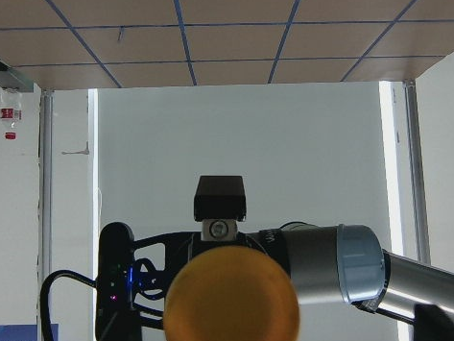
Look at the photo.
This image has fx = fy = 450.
Q: If I wanted my jaws lined up with the yellow cap @ <232, 311>, how far would I slide sideways?
A: For the yellow cap @ <232, 311>: 1.4cm to the left.
